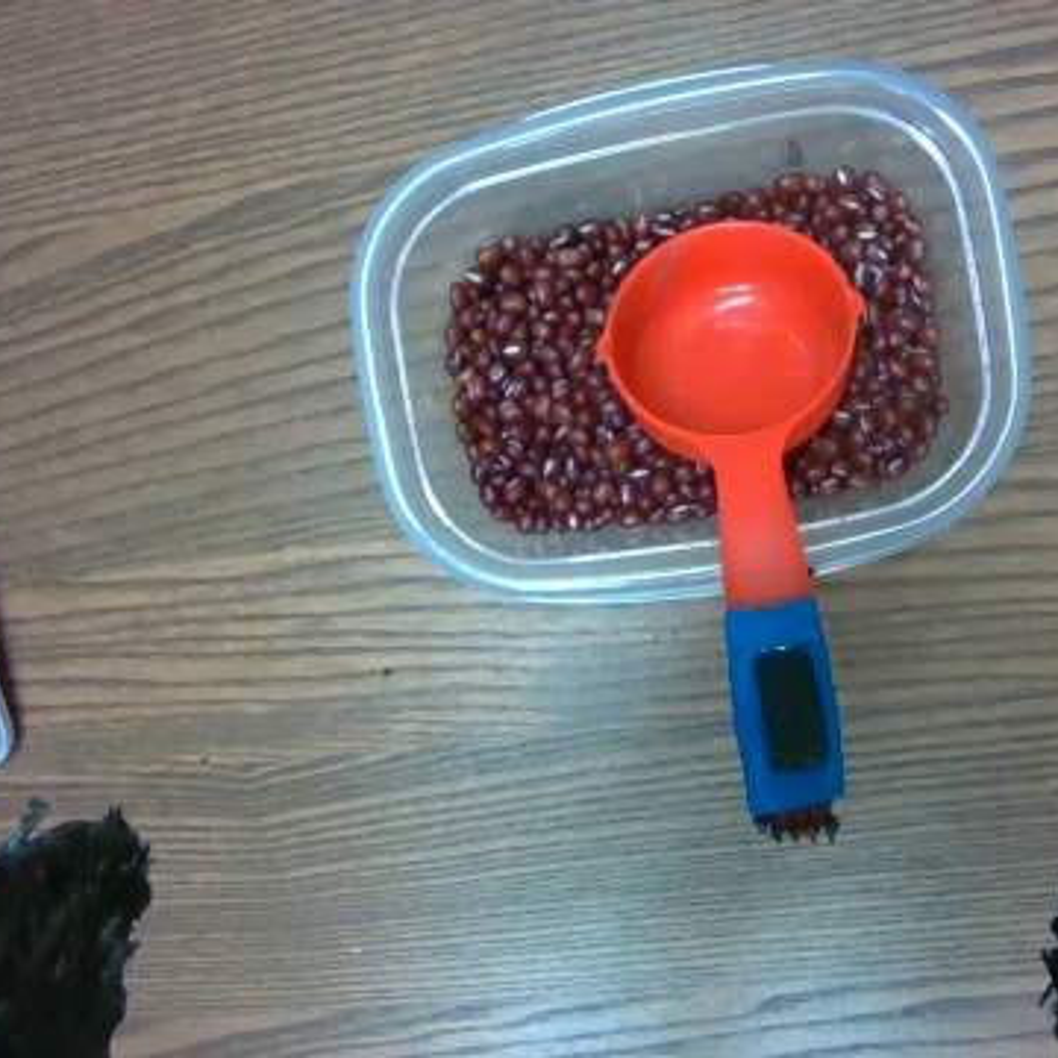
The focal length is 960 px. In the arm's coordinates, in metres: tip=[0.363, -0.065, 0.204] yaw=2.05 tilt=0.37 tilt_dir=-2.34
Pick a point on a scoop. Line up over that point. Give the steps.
Scoop: at (733, 318)
Where the gripper would land: (698, 585)
Gap right in the image ≈ 0.010 m
Gap up in the image ≈ 0.079 m
Image right, in the arm's axes = (cos(yaw), sin(yaw)) = (cos(2.05), sin(2.05)) = (-0.461, 0.887)
Image up, in the arm's axes = (-sin(yaw), cos(yaw)) = (-0.887, -0.461)
Move = gap right × image right + gap up × image up = 0.010 × (-0.461, 0.887) + 0.079 × (-0.887, -0.461) = (-0.075, -0.028) m
Goal = tip + move = (0.363, -0.065) + (-0.075, -0.028) = (0.288, -0.093) m
Distance to move = √((-0.075)² + (-0.028)²) = 0.080 m
Lined up already (within 0.02 m)? 0.080 ≥ 0.02, so no
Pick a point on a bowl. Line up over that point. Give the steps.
Bowl: at (674, 142)
Where the gripper would land: (698, 585)
Gap right in the image ≈ -0.005 m
Gap up in the image ≈ 0.118 m
Image right, in the arm's axes = (cos(yaw), sin(yaw)) = (cos(2.05), sin(2.05)) = (-0.461, 0.887)
Image up, in the arm's axes = (-sin(yaw), cos(yaw)) = (-0.887, -0.461)
Move = gap right × image right + gap up × image up = -0.005 × (-0.461, 0.887) + 0.118 × (-0.887, -0.461) = (-0.102, -0.059) m
Goal = tip + move = (0.363, -0.065) + (-0.102, -0.059) = (0.261, -0.124) m
Distance to move = √((-0.102)² + (-0.059)²) = 0.118 m
Lined up already (within 0.02 m)? 0.118 ≥ 0.02, so no
